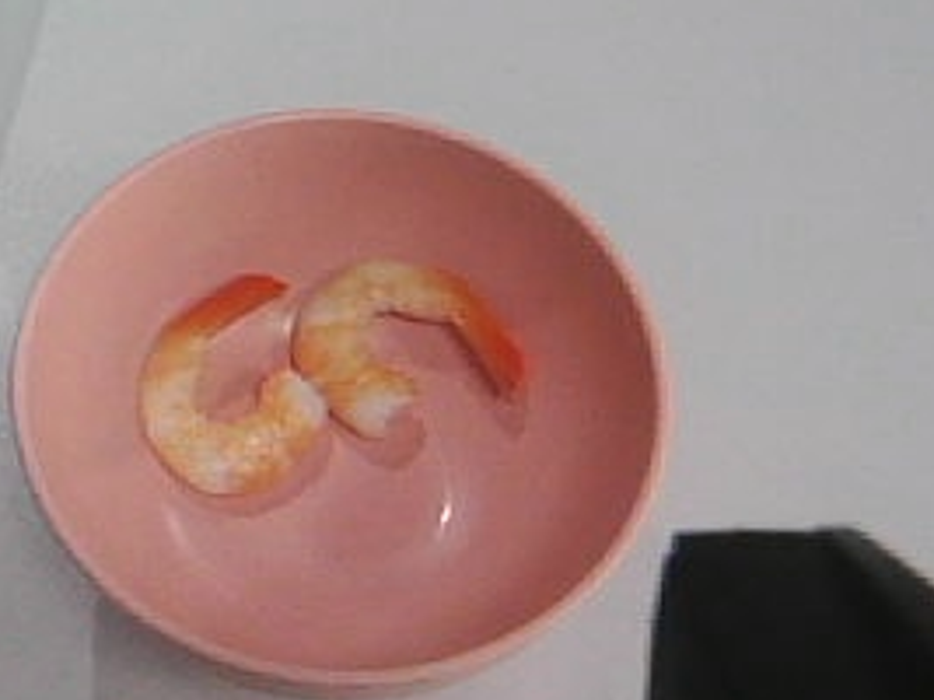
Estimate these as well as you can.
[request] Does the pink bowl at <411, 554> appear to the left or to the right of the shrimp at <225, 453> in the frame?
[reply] right
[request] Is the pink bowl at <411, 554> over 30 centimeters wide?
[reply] No.
